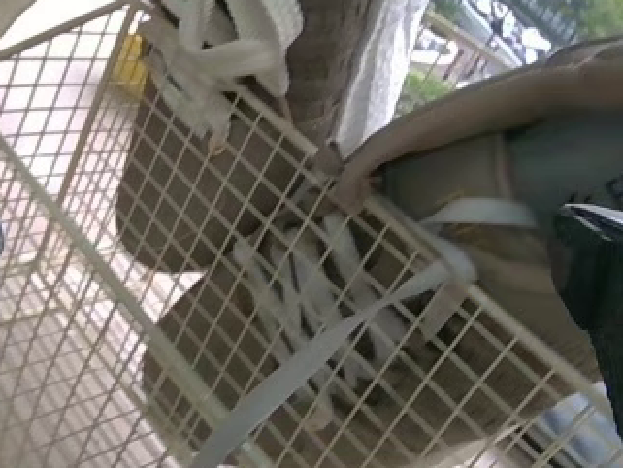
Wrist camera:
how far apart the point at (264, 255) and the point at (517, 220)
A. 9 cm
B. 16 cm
A. 9 cm

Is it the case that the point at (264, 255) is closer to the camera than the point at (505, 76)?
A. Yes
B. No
B. No

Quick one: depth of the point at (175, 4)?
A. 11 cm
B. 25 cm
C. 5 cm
B. 25 cm

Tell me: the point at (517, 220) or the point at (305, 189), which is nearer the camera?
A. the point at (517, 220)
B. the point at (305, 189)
A. the point at (517, 220)

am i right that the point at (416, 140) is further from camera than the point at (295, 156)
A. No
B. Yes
A. No

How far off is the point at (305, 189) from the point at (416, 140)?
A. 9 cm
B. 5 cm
B. 5 cm

